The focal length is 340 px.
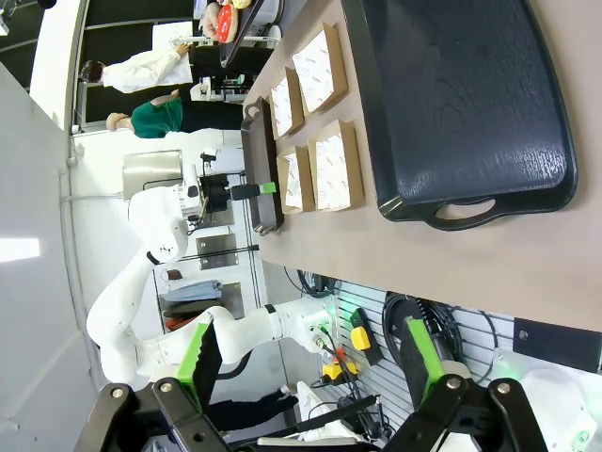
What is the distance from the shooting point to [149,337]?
12.302 ft

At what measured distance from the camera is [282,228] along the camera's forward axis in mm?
953

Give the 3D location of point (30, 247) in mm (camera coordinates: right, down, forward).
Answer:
(-2338, 116, 2280)

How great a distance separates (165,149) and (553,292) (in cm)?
418.9

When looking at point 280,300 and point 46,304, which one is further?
point 280,300

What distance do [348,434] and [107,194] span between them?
3764 mm

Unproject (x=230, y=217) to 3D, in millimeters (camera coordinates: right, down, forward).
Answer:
(-886, -208, 4206)

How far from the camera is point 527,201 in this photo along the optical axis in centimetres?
26.1

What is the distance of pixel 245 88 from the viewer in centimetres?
289.7

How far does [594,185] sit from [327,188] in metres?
0.456

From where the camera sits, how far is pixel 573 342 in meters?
0.327

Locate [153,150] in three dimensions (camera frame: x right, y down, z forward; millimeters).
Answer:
(-1786, -1007, 3774)

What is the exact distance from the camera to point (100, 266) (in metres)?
3.523

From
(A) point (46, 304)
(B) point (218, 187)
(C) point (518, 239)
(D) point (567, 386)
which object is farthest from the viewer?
(A) point (46, 304)

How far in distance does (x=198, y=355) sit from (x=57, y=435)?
3165 millimetres

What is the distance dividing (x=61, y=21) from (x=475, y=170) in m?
4.835

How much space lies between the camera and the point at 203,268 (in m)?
4.067

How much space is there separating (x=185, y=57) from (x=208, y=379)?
2376 millimetres

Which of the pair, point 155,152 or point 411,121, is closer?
point 411,121

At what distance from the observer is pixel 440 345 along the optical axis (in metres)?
0.557

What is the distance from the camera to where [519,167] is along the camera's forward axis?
0.272 m

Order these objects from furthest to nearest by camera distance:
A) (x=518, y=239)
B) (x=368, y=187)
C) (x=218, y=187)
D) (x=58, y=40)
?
(x=58, y=40)
(x=218, y=187)
(x=368, y=187)
(x=518, y=239)

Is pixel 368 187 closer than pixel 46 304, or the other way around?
pixel 368 187
